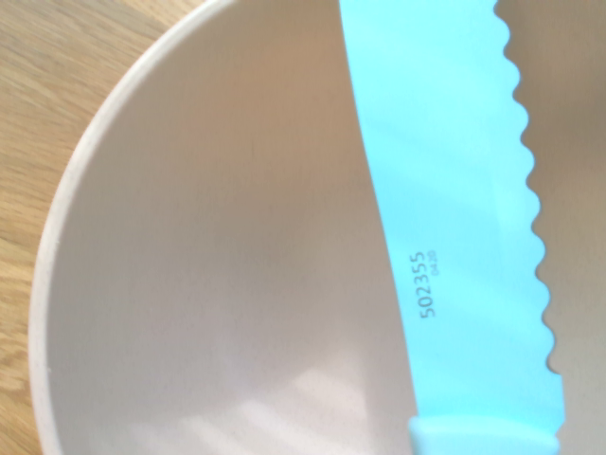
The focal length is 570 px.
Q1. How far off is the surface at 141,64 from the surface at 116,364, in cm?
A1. 8.1

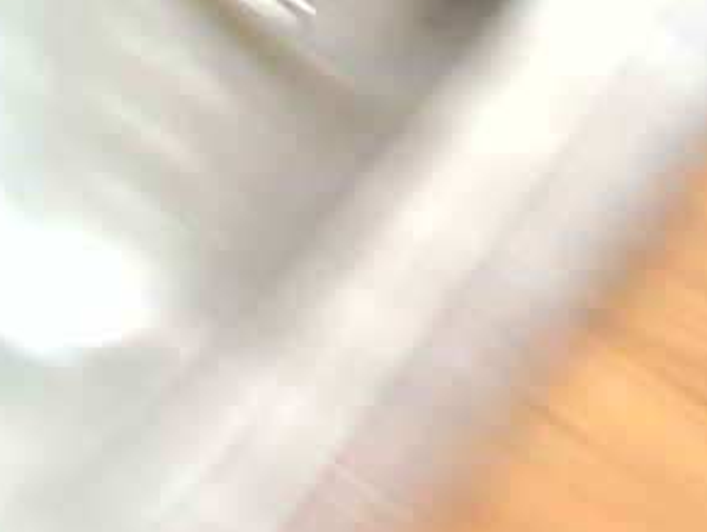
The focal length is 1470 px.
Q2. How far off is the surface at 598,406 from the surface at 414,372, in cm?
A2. 3.5

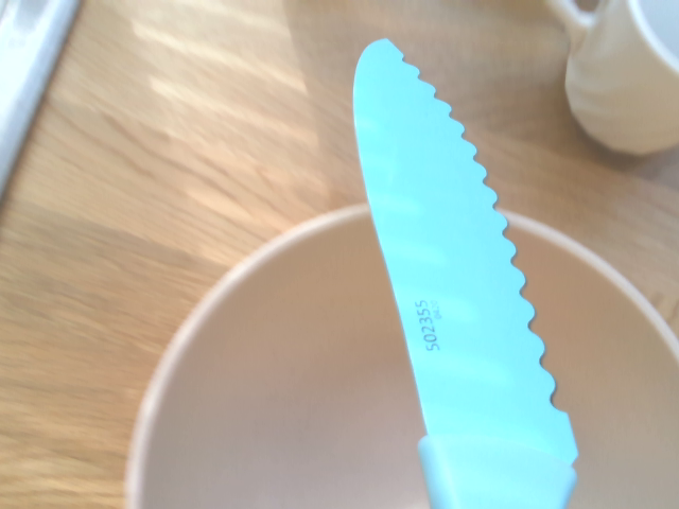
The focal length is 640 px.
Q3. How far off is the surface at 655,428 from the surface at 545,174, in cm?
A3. 12.8

